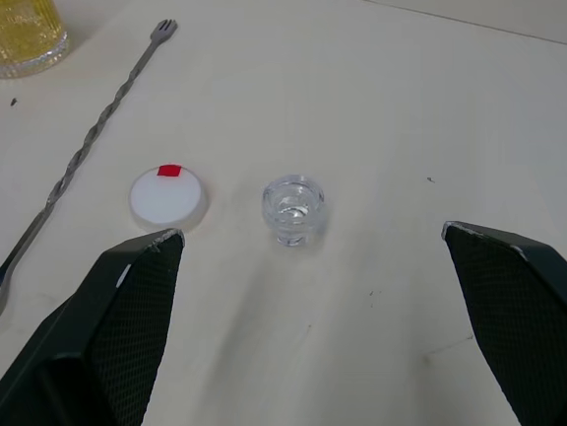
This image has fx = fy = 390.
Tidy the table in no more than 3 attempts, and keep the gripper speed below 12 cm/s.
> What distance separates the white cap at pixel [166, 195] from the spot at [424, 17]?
about 27 centimetres
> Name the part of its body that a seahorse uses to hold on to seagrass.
A seahorse holds on to seagrass with its tail.
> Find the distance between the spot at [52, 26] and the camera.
about 26 centimetres
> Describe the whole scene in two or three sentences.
Two dark, textured gripper fingers are open above a white surface with a few small dark marks. Between and beyond them are a small clear cup-like object and a round white cap-like piece with a red patch on its edge. A long twisted metal utensil with a forked tip lies on the left, and part of a glass holding yellow liquid shows in the top left corner.
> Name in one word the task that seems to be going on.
Grasping
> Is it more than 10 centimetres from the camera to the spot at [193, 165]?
yes
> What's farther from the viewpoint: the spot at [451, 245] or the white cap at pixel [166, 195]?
the white cap at pixel [166, 195]
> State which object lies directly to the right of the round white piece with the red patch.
The small clear cup-like object is to the right of the round white piece.
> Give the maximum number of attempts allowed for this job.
No more than 3 attempts are allowed.
